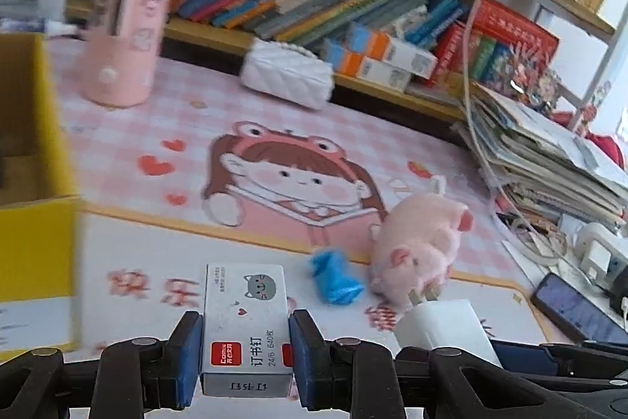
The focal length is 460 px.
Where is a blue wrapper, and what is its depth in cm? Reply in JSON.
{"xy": [335, 282], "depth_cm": 33.7}
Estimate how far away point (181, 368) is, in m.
0.097
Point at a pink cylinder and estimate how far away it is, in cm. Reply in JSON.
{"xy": [126, 32], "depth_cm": 43.3}
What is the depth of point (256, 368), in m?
0.121
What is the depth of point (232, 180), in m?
0.439
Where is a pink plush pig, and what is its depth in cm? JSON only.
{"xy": [418, 245], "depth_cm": 34.6}
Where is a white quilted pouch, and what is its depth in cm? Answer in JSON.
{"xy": [286, 75], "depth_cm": 59.2}
